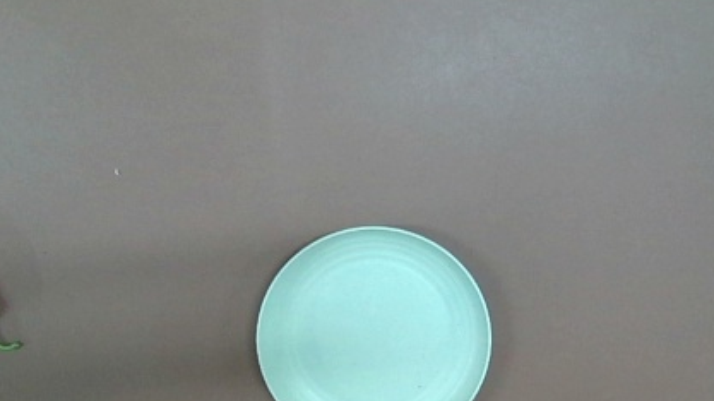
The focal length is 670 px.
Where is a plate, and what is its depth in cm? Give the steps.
Position in the image: (372, 324)
Opposite edges: (257, 339), (490, 339)
Span in the image = 490 - 257 = 233 px
Real span ≈ 22.5 cm
Depth = focal length × real span / span in the image = 670 × 22.5 / 233 = 64.7 cm
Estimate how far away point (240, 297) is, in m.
0.65
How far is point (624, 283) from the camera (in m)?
0.65
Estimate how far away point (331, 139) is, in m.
0.62
